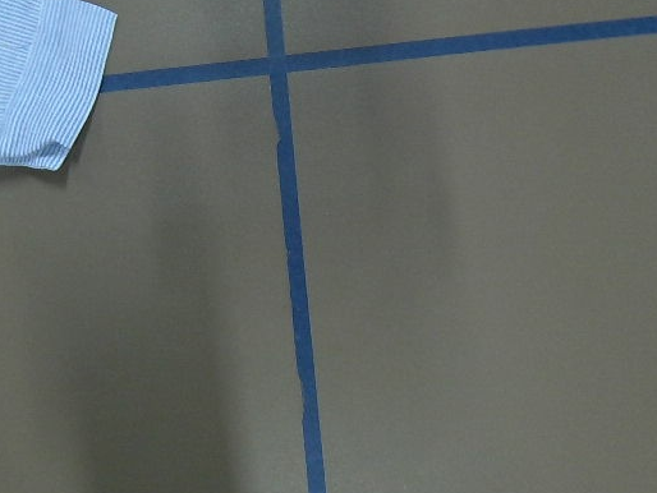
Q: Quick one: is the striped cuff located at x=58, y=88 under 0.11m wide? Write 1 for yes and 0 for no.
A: 1
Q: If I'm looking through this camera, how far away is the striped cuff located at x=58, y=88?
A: 34.3cm
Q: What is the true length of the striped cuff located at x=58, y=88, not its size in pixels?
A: 10.2cm
